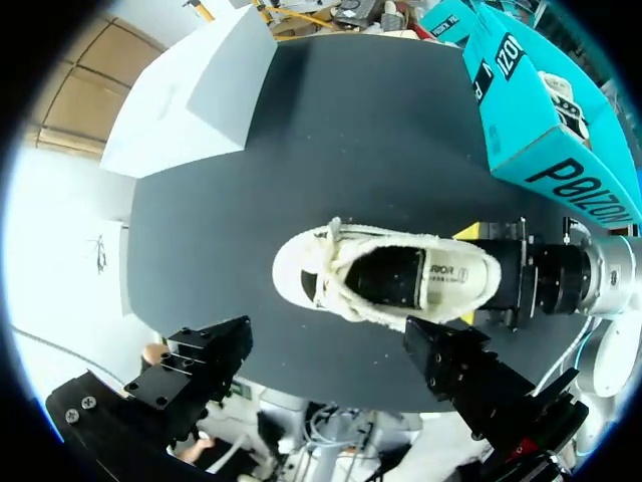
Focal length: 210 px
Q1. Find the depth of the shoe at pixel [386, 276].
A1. I'd say 18.8 cm.

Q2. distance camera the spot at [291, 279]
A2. I'd say 22.1 cm.

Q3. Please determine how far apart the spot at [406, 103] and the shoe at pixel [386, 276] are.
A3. About 25.3 cm.

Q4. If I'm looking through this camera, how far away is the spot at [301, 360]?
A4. It's 27.4 cm away.

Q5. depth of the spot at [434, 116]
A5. It's about 23.7 cm away.

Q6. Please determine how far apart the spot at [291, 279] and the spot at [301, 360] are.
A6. Roughly 14.0 cm.

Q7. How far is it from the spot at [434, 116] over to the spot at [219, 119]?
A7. Close to 30.4 cm.

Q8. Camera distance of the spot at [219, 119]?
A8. It's roughly 22.3 cm from the lens.

